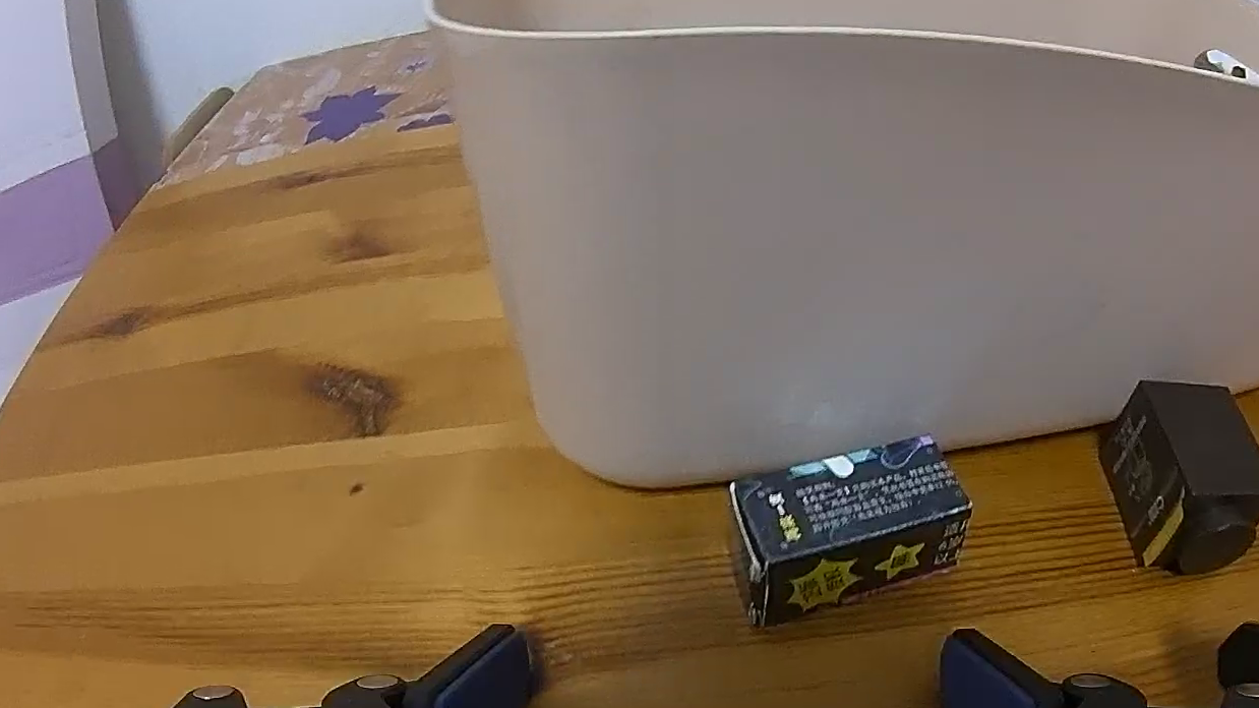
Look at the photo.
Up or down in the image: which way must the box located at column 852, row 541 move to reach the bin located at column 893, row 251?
Up

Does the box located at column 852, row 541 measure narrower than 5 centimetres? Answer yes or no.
Yes

